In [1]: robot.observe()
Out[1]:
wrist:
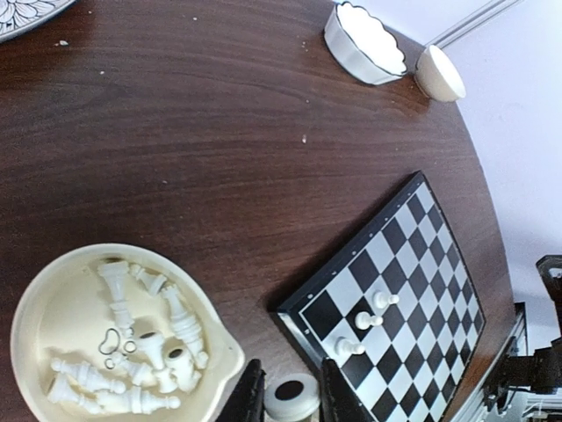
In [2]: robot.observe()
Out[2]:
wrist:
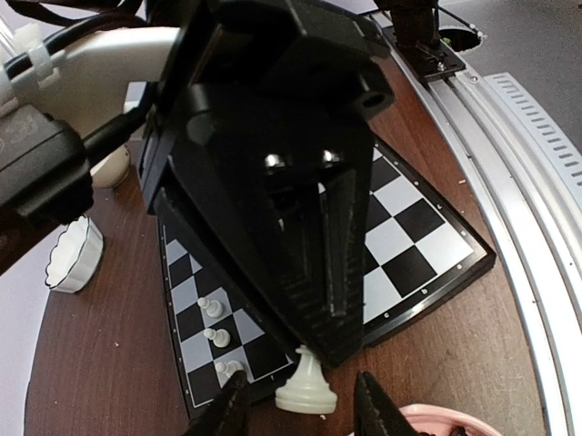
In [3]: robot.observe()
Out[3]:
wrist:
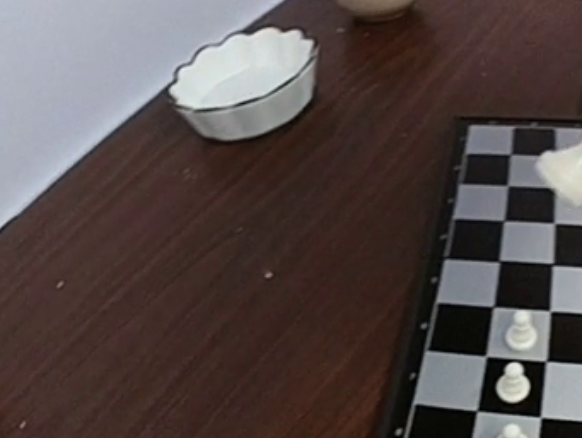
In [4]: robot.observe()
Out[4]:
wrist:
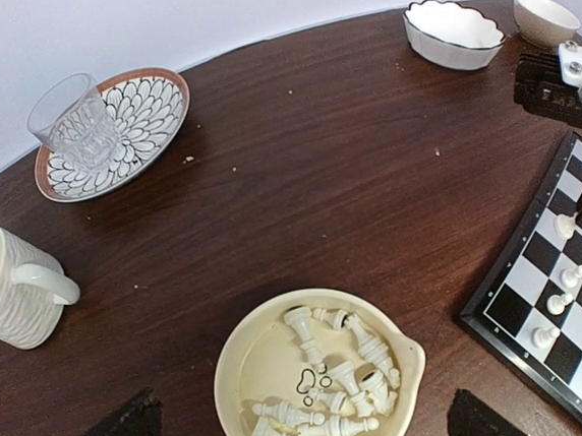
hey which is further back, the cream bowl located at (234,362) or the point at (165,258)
That would be the point at (165,258).
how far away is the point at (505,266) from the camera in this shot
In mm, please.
Roughly 232 mm from the viewpoint.
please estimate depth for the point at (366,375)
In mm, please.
That's 208 mm.
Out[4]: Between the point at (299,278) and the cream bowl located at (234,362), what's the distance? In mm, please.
Close to 85 mm.
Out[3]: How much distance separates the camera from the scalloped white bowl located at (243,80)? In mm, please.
About 554 mm.
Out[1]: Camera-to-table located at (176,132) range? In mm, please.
Close to 218 mm.
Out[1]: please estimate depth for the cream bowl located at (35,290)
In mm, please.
Close to 114 mm.
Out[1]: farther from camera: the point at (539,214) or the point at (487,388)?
The point at (539,214).
